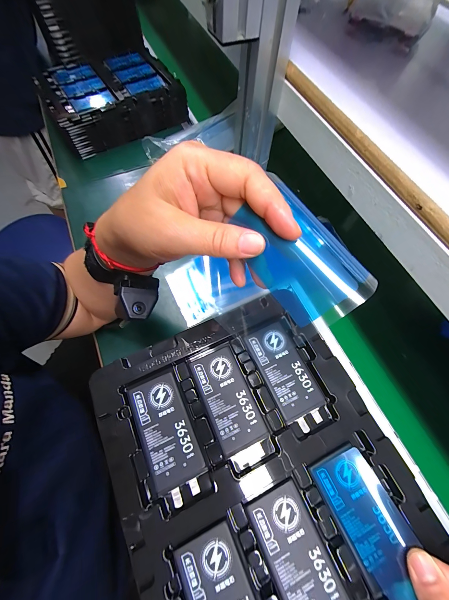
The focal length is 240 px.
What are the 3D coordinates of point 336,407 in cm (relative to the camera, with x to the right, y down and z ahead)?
(9.8, 9.4, 21.2)

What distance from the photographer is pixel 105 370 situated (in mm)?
223

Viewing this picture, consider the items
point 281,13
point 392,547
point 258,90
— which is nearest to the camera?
point 392,547

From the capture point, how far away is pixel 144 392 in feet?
0.714

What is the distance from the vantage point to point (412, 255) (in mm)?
214

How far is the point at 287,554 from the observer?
17.6cm

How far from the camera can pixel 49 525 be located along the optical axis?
7.46 inches

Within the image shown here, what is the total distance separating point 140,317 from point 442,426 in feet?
2.004

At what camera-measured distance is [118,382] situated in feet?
0.711

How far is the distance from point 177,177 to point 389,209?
0.195 metres

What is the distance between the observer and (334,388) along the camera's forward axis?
21.8cm

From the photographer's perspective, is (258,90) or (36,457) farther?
(258,90)

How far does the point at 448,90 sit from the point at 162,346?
1.943ft

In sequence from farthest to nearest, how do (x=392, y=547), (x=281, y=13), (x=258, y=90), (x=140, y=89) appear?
(x=140, y=89) > (x=258, y=90) > (x=281, y=13) > (x=392, y=547)

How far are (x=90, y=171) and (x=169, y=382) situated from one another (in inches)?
20.65

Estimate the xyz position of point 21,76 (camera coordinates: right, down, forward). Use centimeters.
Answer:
(-45.4, -49.9, 54.0)

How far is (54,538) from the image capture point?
0.189 meters

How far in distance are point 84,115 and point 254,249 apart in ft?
1.771

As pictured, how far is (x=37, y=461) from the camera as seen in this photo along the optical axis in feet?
0.647

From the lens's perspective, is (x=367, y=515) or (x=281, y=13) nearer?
(x=367, y=515)

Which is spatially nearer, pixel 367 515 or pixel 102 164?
pixel 367 515

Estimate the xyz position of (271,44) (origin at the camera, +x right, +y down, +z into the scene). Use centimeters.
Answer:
(4.7, -25.6, 24.1)

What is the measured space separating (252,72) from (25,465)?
426 millimetres
